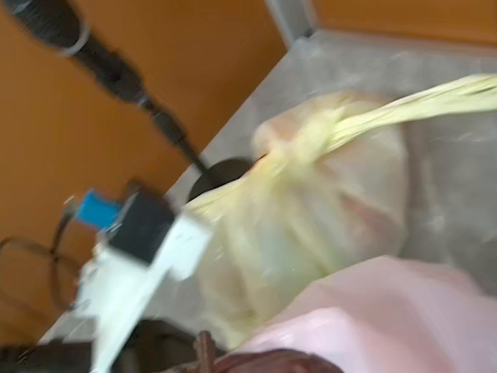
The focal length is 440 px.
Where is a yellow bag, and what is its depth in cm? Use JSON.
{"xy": [311, 215], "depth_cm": 39.8}
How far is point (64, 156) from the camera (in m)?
0.62
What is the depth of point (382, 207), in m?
0.42
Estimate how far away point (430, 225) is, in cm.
44.2
